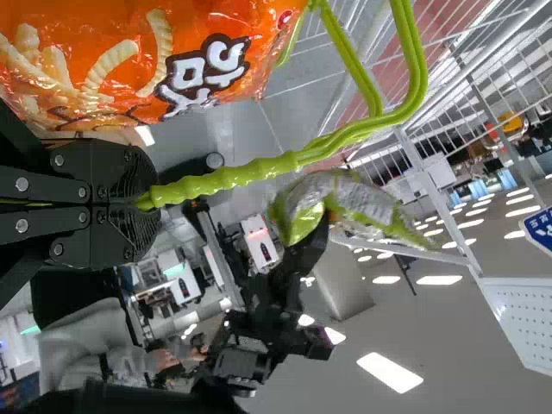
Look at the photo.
measured depth of the surface at (216, 387) = 47 cm.
measured depth of the surface at (227, 351) = 46 cm.
measured depth of the surface at (291, 328) = 45 cm.
measured depth of the surface at (279, 300) = 44 cm.
measured depth of the surface at (268, 360) = 49 cm.
measured depth of the surface at (53, 304) = 140 cm.
